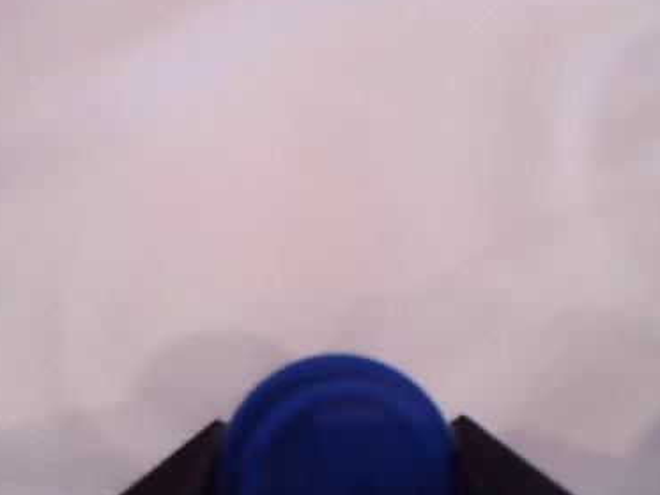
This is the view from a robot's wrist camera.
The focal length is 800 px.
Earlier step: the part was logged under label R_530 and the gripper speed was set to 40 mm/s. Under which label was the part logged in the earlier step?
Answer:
Label R_530
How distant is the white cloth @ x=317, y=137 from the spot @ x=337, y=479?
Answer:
Estimated: 99 millimeters.
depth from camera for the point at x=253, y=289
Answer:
It's 182 millimeters away.
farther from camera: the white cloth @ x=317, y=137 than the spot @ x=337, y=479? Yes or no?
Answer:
Yes
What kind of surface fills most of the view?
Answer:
Pale, slightly wrinkled fabric
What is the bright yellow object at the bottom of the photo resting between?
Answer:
The object at the bottom is blue, not yellow, and it sits between two dark gripper parts.
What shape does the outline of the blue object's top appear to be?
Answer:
Round
